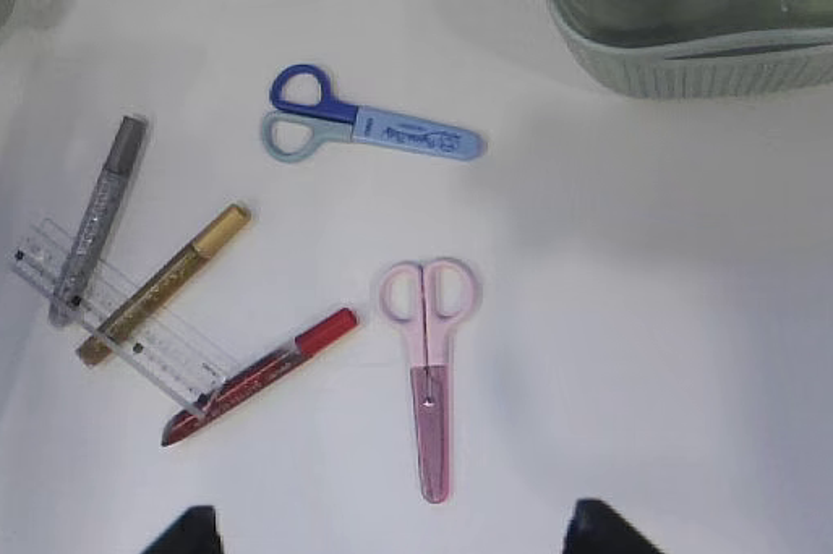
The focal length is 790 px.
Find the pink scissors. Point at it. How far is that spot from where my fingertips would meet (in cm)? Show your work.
Where the fingertips would meet: at (388, 525), depth ~ 12.1 cm
Pink scissors: at (427, 324), depth ~ 40.9 cm
Forward = object depth - fingertip depth = 40.9 - 12.1 = 28.8 cm
Right of the fingertips ~ 1.7 cm
Down from the fingertips ~ -4.3 cm
Total distance = sqrt(forward**2 + right**2 + down**2) = sqrt(28.8**2 + 1.7**2 + (-4.3)**2) = 29.2 cm
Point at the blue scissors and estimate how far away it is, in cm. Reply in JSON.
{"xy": [333, 120], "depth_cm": 42.9}
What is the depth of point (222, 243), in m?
0.444
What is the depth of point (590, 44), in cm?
29.9
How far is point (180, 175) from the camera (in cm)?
46.2
